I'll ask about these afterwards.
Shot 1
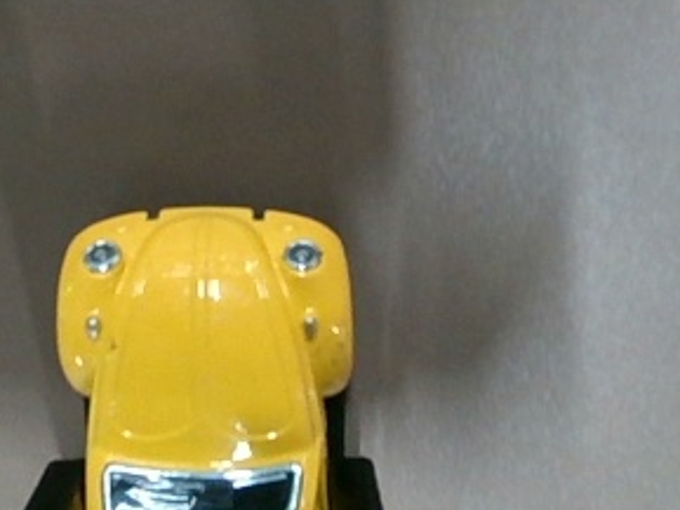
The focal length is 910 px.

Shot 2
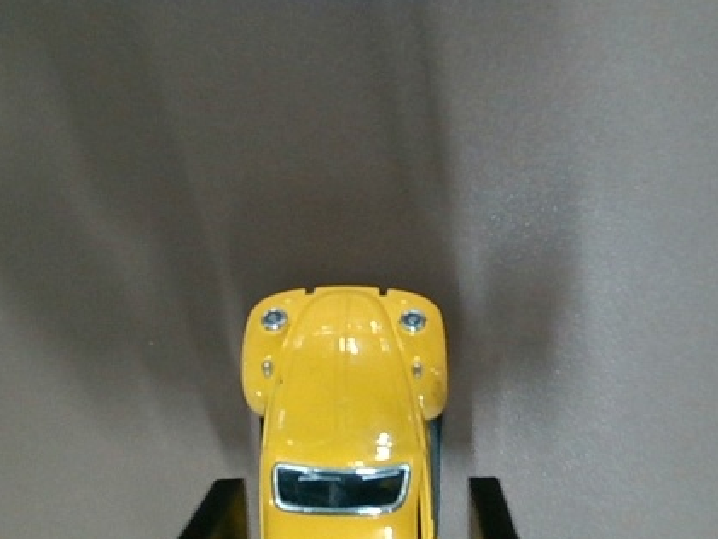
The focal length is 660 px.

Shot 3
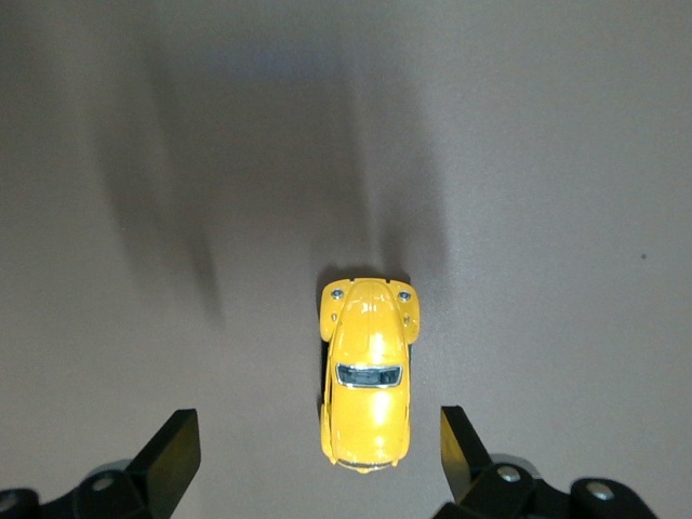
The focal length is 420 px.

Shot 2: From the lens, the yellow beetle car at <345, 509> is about 132 millimeters away.
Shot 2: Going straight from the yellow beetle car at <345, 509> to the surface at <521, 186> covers 79 millimeters.
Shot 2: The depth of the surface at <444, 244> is 154 millimeters.
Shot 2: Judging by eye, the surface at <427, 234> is 153 millimeters from the camera.
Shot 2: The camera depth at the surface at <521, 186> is 148 millimeters.
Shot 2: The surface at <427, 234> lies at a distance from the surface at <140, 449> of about 93 millimeters.
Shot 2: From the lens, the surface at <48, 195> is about 158 millimeters away.
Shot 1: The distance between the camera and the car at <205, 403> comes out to 132 millimeters.
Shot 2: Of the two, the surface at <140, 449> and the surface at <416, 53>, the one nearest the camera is the surface at <416, 53>.
